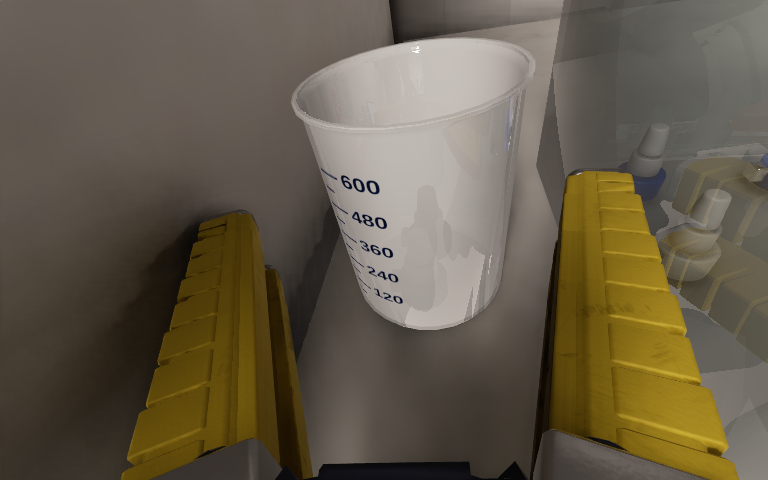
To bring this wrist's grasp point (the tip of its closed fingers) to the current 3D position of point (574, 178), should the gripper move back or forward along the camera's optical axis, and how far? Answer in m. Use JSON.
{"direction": "back", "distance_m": 0.026}

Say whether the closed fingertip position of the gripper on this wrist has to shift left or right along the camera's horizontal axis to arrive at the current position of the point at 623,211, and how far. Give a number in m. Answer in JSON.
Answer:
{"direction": "right", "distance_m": 0.060}

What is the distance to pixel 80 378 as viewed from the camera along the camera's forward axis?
0.099 m

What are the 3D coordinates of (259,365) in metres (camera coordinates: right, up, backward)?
(-0.029, -0.029, -0.078)

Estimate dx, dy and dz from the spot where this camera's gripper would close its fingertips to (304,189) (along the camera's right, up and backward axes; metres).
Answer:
(-0.069, 0.035, -0.105)

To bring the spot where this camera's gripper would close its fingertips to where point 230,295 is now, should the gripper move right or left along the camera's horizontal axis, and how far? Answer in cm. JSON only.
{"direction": "left", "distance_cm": 5.3}

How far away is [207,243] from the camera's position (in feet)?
0.393

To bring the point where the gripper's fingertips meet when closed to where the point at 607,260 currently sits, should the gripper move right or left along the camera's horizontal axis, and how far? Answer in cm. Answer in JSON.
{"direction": "right", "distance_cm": 4.5}

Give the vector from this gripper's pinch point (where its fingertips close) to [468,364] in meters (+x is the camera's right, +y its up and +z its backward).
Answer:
(0.033, -0.066, -0.025)

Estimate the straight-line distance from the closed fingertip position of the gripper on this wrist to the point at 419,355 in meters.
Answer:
0.072

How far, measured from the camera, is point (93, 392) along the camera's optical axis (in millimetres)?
102

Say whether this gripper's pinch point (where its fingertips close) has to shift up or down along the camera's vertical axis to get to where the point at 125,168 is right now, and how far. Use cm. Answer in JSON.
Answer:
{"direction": "up", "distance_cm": 2.1}

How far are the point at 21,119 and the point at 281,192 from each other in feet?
0.438

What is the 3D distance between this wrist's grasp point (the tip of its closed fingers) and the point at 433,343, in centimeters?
7.1

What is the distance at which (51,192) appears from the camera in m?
0.093

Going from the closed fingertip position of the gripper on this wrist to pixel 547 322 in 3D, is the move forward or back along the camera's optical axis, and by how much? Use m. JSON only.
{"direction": "back", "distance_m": 0.038}

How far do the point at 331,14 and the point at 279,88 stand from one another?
0.153 m

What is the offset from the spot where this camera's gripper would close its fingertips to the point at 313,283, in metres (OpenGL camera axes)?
(-0.064, -0.037, -0.117)

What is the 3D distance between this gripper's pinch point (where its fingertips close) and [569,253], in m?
0.070

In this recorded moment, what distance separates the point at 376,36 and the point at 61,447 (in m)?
0.562
